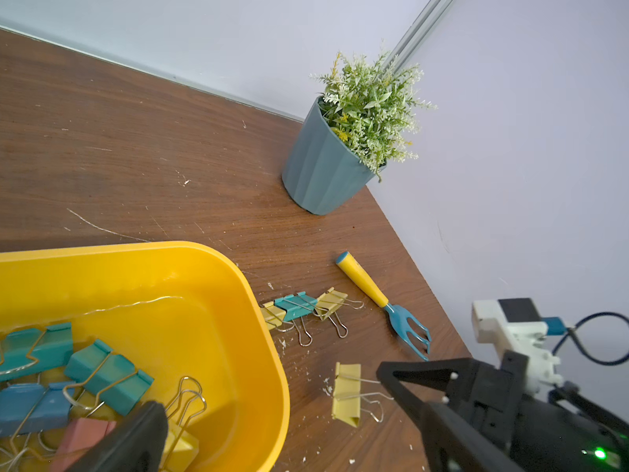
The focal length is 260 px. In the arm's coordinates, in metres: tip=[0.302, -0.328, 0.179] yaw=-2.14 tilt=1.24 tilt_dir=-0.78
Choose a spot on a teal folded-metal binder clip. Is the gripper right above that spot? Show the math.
Teal folded-metal binder clip: at (31, 351)
Where the gripper would land: (181, 452)
Offset right in the image ≈ -0.109 m
Offset up in the image ≈ 0.044 m
Image right, in the arm's axes = (cos(yaw), sin(yaw)) = (cos(-2.14), sin(-2.14)) = (-0.539, -0.842)
Image up, in the arm's axes = (-sin(yaw), cos(yaw)) = (0.842, -0.539)
Move = offset right * image right + offset up * image up = -0.109 * (-0.539, -0.842) + 0.044 * (0.842, -0.539) = (0.096, 0.068) m
New position = tip + move = (0.302, -0.328) + (0.096, 0.068) = (0.398, -0.260) m
Distance to move = sqrt(0.096^2 + 0.068^2) = 0.118 m
Lined up (within 0.02 m)? 0.118 >= 0.02, so no
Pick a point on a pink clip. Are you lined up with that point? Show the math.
Pink clip: at (86, 430)
Where the gripper would land: (181, 452)
Offset right in the image ≈ -0.061 m
Offset up in the image ≈ 0.007 m
Image right, in the arm's axes = (cos(yaw), sin(yaw)) = (cos(-2.14), sin(-2.14)) = (-0.539, -0.842)
Image up, in the arm's axes = (-sin(yaw), cos(yaw)) = (0.842, -0.539)
Move = offset right * image right + offset up * image up = -0.061 * (-0.539, -0.842) + 0.007 * (0.842, -0.539) = (0.039, 0.048) m
New position = tip + move = (0.302, -0.328) + (0.039, 0.048) = (0.341, -0.280) m
Distance to move = sqrt(0.039^2 + 0.048^2) = 0.062 m
Lined up (within 0.02 m)? 0.062 >= 0.02, so no
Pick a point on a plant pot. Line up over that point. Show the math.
Plant pot: at (324, 174)
Where the gripper would land: (181, 452)
Offset right in the image ≈ 0.099 m
Offset up in the image ≈ 0.301 m
Image right, in the arm's axes = (cos(yaw), sin(yaw)) = (cos(-2.14), sin(-2.14)) = (-0.539, -0.842)
Image up, in the arm's axes = (-sin(yaw), cos(yaw)) = (0.842, -0.539)
Move = offset right * image right + offset up * image up = 0.099 * (-0.539, -0.842) + 0.301 * (0.842, -0.539) = (0.200, -0.246) m
New position = tip + move = (0.302, -0.328) + (0.200, -0.246) = (0.502, -0.574) m
Distance to move = sqrt(0.200^2 + (-0.246)^2) = 0.317 m
Lined up before moving (within 0.02 m)? 0.317 >= 0.02, so no
